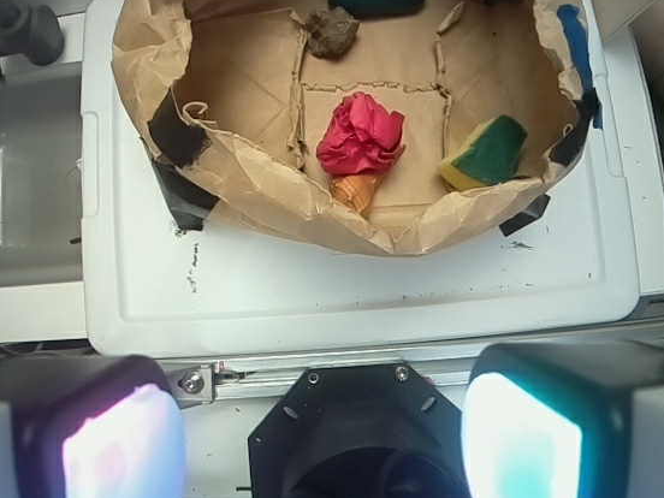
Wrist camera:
How far into the scene is the sponge @ (x=485, y=154), counting from the camera? (in cm)
=> 25.6
Which is at less depth: the grey sink @ (x=7, y=187) or the dark faucet @ (x=1, y=24)?
=> dark faucet
Between the grey sink @ (x=7, y=187) and the dark faucet @ (x=1, y=24), what's the distance? (in cm)
=> 15.7
What's the depth of the point at (x=268, y=294) in this frame? (in cm)
=> 28.6
